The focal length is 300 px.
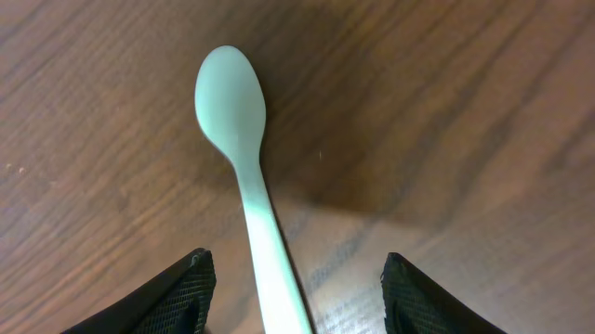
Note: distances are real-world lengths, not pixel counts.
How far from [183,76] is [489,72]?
0.451 ft

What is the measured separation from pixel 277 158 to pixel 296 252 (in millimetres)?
45

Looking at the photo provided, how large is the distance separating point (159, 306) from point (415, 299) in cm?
5.8

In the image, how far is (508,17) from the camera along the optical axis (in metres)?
0.121

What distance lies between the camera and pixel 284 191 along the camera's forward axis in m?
0.141

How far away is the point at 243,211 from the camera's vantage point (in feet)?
0.475

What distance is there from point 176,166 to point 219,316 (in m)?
0.078

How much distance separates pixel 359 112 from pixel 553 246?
0.313ft

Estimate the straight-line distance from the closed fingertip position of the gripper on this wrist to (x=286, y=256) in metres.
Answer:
0.047

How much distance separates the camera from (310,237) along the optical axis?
0.139m

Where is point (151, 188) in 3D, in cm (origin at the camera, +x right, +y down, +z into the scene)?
(-7.4, 1.2, 15.4)

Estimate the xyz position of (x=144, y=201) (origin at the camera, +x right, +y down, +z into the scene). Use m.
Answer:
(-0.078, 0.019, 0.155)

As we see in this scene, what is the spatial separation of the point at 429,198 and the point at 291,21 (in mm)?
100

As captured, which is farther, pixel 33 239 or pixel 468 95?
pixel 33 239

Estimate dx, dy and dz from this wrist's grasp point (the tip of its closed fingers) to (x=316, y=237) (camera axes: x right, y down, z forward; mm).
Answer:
(10, -2, 44)

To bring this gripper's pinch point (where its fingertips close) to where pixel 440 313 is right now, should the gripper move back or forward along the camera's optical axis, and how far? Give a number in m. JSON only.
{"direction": "back", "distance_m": 0.034}

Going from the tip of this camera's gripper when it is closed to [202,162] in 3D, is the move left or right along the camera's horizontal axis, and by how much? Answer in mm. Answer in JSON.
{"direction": "left", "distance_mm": 45}

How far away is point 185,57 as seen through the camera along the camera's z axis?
0.485 ft

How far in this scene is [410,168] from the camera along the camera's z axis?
0.426 feet

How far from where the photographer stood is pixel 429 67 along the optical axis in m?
0.127

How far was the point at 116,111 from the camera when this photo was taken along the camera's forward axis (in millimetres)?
157

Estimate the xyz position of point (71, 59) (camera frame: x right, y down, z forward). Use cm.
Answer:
(-12.0, -5.7, 16.1)

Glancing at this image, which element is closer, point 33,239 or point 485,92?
point 485,92

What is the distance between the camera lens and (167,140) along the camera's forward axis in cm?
15.1

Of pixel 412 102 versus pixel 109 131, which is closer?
pixel 412 102
